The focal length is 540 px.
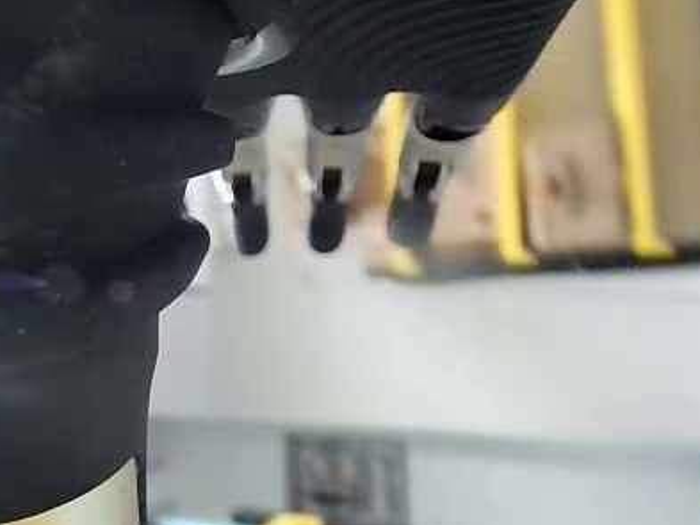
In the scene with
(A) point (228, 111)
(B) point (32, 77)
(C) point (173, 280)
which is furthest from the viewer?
(A) point (228, 111)

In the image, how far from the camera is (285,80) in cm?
9.2

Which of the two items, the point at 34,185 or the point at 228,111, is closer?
the point at 34,185

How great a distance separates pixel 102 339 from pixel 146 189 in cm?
1.8

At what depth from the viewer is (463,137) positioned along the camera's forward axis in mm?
137

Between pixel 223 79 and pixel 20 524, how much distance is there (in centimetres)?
7.5

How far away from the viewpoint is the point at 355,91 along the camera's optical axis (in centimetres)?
9.6

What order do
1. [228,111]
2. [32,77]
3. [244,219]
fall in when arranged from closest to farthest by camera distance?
[32,77], [228,111], [244,219]

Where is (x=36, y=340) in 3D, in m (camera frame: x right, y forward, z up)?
(-0.033, 0.052, -0.008)

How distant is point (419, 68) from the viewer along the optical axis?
9.2 centimetres

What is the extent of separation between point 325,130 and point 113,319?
0.081 metres

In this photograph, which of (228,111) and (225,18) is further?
(228,111)

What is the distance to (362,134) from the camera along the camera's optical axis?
13.5cm

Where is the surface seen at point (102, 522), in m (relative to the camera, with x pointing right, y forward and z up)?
(-0.036, 0.072, -0.038)

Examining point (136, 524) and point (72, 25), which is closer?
point (72, 25)

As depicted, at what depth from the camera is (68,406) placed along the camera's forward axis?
6.1 cm

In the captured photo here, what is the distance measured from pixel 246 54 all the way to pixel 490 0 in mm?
34

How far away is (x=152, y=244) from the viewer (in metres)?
0.064

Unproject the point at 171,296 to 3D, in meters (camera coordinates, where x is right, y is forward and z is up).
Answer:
(-0.023, 0.068, -0.004)

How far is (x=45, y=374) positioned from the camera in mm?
57

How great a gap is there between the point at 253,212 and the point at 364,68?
8.9 centimetres

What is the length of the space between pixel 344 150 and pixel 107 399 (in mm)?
96

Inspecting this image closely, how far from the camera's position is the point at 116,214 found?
5.7 centimetres
